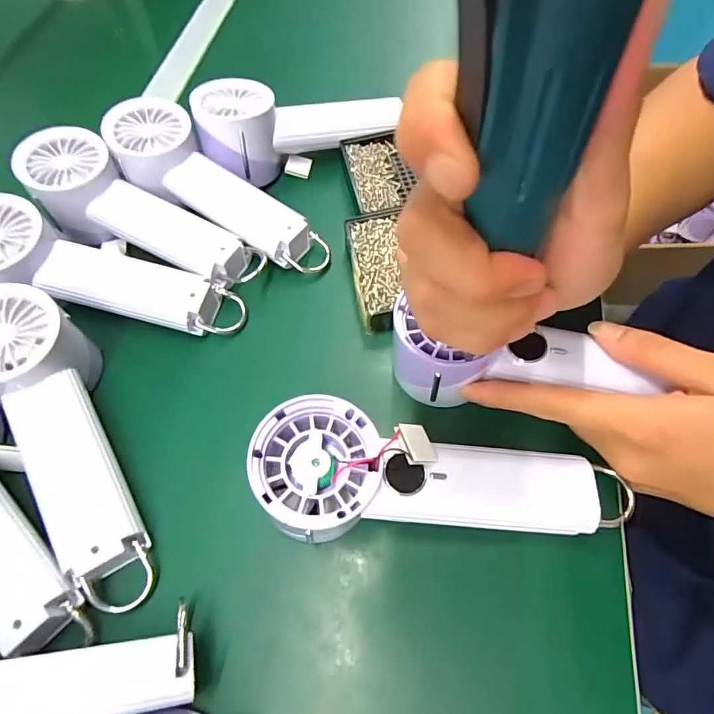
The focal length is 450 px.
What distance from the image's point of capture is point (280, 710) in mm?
212

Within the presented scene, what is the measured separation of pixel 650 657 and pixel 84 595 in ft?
1.246

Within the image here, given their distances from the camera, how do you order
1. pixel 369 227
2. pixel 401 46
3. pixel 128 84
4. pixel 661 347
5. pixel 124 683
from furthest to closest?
pixel 128 84 → pixel 401 46 → pixel 369 227 → pixel 661 347 → pixel 124 683

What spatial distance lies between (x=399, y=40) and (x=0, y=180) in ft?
2.260

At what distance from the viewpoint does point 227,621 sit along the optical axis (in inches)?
9.25

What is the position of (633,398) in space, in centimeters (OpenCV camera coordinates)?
(13.6, 2.0, 21.8)

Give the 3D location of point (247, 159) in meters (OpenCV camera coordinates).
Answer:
(-0.087, -0.157, 0.356)

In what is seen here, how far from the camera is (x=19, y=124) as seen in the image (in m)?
0.738

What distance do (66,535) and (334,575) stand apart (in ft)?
0.470

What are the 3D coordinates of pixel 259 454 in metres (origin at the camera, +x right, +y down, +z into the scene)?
(-0.046, 0.047, 0.212)

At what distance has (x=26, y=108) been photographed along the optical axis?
0.738 meters

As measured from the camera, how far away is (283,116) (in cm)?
36.9

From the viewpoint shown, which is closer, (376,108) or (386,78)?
(376,108)

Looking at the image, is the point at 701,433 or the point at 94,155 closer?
the point at 701,433

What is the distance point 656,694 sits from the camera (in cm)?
32.5

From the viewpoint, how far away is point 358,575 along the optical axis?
241 millimetres

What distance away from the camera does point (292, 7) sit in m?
0.570

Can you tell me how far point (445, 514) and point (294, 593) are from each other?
94mm

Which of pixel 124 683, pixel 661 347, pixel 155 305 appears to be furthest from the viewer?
pixel 155 305

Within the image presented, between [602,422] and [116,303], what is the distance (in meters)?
0.304

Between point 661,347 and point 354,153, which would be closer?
point 661,347

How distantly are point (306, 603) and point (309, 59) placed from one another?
640 mm

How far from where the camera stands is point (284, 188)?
38.9 centimetres
